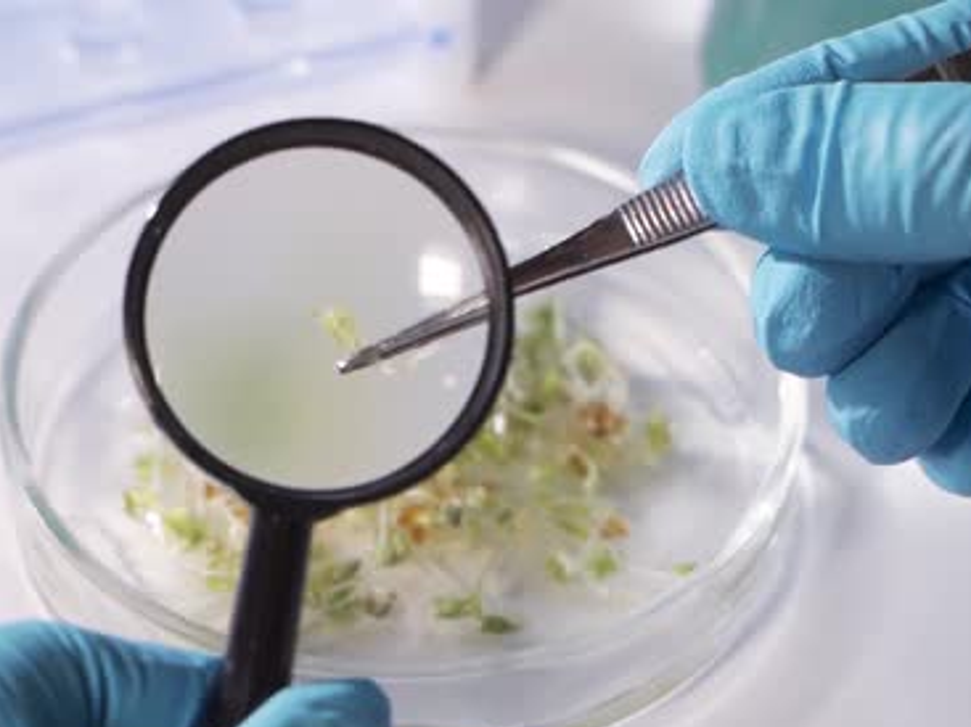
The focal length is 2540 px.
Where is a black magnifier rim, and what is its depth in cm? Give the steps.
Position in the image: (400, 162)
Endpoints: (305, 511), (342, 120)
Size in the image = sqrt((342 - 305)**2 + (511 - 120)**2) = 393 px
Physical size ~ 4.6 cm
Depth = focal length * physical size / size in the image = 2540 * 4.6 / 393 = 29.7 cm
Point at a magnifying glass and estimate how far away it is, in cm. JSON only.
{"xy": [284, 337], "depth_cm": 33.4}
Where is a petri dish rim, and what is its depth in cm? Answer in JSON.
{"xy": [456, 667], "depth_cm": 31.2}
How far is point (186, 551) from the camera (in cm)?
33.8
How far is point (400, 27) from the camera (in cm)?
39.5
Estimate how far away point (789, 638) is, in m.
0.332
